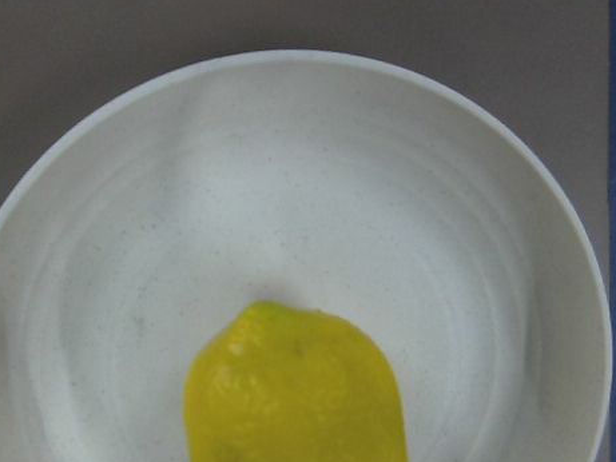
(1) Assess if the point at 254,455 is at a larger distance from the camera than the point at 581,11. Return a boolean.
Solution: false
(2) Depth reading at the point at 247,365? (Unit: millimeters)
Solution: approximately 149 millimeters
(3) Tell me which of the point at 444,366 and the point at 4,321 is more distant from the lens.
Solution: the point at 444,366
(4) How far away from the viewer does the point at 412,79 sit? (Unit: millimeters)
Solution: approximately 178 millimeters
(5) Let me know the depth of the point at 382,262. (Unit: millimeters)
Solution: approximately 204 millimeters
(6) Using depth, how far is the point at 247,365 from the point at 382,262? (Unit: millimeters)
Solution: approximately 71 millimeters
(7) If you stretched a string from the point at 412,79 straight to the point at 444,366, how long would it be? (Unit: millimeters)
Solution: approximately 97 millimeters
